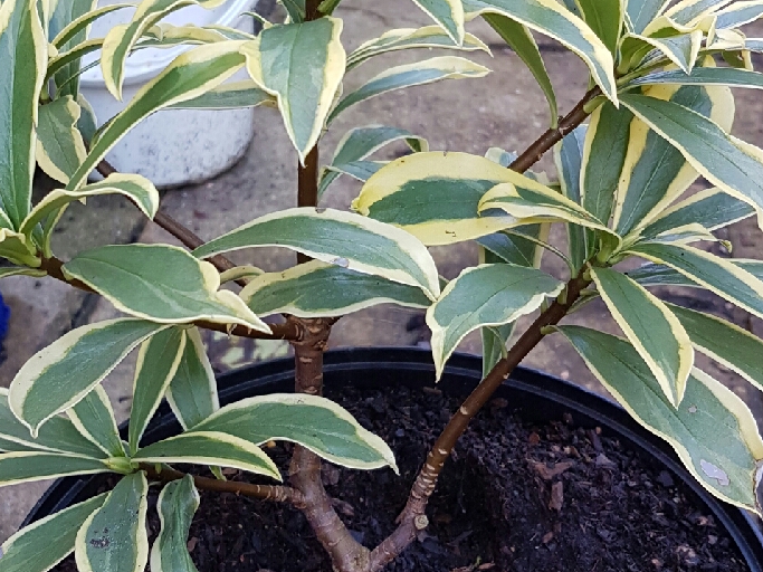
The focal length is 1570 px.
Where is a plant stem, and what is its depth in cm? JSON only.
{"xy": [463, 419], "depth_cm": 55.1}
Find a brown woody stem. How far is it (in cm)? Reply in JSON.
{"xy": [554, 133], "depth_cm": 50.6}
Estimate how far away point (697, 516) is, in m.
0.62
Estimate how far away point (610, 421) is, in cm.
64.9
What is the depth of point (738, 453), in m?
0.49
